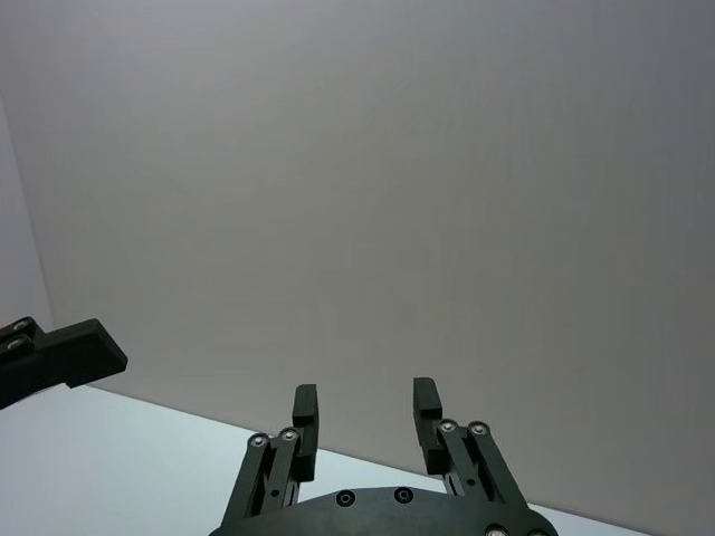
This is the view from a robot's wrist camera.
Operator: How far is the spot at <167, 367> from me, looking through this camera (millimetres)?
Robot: 715 mm
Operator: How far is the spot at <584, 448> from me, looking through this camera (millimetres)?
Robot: 419 mm
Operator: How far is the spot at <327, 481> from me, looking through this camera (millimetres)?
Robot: 533 mm
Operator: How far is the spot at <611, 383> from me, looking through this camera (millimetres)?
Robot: 392 mm
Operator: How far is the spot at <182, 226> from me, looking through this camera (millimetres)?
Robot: 608 mm
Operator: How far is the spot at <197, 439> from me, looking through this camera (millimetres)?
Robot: 619 mm
